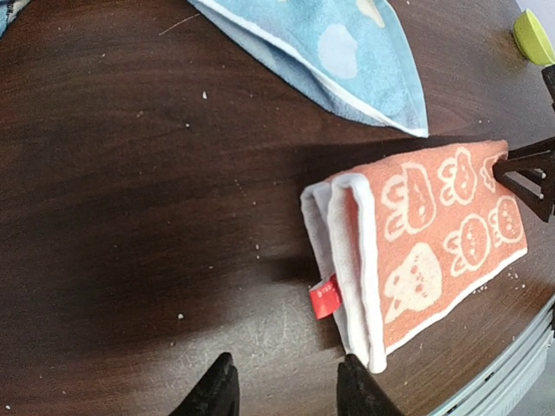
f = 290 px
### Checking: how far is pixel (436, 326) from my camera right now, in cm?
21.5 cm

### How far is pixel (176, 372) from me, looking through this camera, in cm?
14.2 cm

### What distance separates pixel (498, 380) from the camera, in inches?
10.2 in

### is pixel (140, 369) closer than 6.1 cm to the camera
No

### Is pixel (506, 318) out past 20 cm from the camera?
Yes

